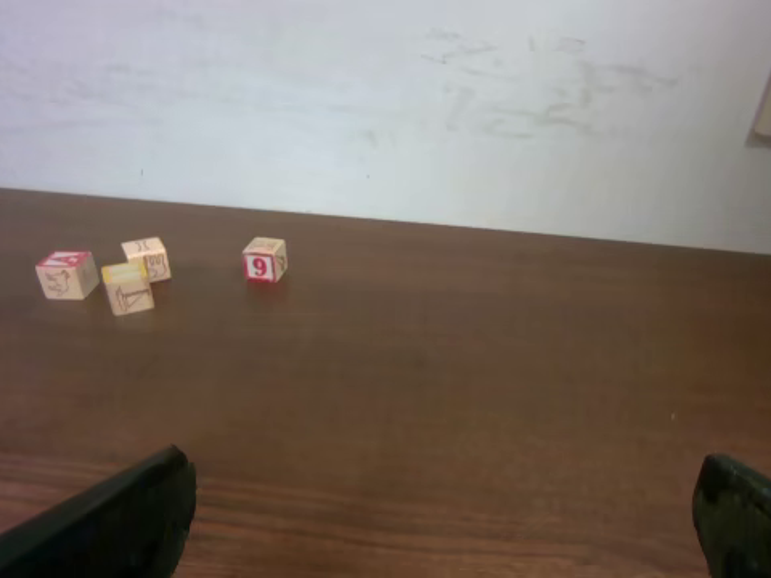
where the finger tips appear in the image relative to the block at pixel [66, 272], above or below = Below.
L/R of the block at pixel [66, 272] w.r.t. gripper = Left.
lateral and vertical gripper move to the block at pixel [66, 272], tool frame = Left 30 centimeters; down 9 centimeters.
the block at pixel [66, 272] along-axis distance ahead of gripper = 31 centimeters.
